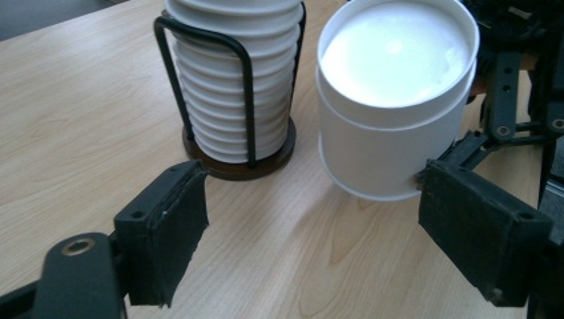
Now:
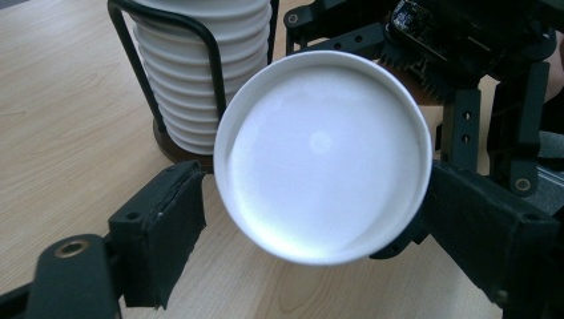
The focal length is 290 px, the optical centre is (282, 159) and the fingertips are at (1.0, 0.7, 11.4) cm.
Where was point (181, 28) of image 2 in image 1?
[219, 45]
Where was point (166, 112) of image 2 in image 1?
[197, 121]
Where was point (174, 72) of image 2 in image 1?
[208, 84]
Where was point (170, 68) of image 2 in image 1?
[205, 81]
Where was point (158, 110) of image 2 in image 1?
[189, 120]
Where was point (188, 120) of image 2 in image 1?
[217, 129]
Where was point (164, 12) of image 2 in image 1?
[204, 31]
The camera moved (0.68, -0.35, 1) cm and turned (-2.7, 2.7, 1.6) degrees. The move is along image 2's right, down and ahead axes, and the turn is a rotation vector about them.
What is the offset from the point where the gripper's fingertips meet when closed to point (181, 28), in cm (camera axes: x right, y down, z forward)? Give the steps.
In image 1: (219, 45)
Lens distortion: small
Without the rotation = (219, 45) rotated by (2.7, -2.7, -1.6) degrees = (200, 30)
Shift in x = 200 - 181 = 19 px
Pixels from centre = 200 - 282 = -82 px
Depth = (focal length * move right - pixels from centre * move ahead) / shift = (290 * 0.68 - (-82) * 1) / 19 = (197.2 - (-82)) / 19 = 279.2 / 19 = 14.7 cm
Right of the camera = (x - centre x) * depth / focal length = (181 - 282) * 14.7 / 290 = -5.1 cm
Down from the camera = (y - centre y) * depth / focal length = (28 - 159) * 14.7 / 290 = -6.6 cm
From the fingertips = (right, down, depth) - fingertips = (-5.1, -6.6, 14.7) - (1.0, 0.7, 11.4) = (-6.1, -7.3, 3.3) cm
Would closing now pinch that exact spot? no
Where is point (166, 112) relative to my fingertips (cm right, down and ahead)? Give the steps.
In image 1: (197, 121)
Lens distortion: small
Without the rotation = (197, 121) rotated by (2.7, -2.7, -1.6) degrees = (180, 109)
Shift in x = 180 - 166 = 14 px
Pixels from centre = 180 - 282 = -102 px
Depth = (focal length * move right - pixels from centre * move ahead) / shift = (290 * 0.68 - (-102) * 1) / 14 = (197.2 - (-102)) / 14 = 299.2 / 14 = 21.4 cm
Right of the camera = (x - centre x) * depth / focal length = (166 - 282) * 21.4 / 290 = -8.6 cm
Down from the camera = (y - centre y) * depth / focal length = (112 - 159) * 21.4 / 290 = -3.5 cm
From the fingertips = (right, down, depth) - fingertips = (-8.6, -3.5, 21.4) - (1.0, 0.7, 11.4) = (-9.6, -4.2, 10.0) cm
Would closing now pinch that exact spot? no
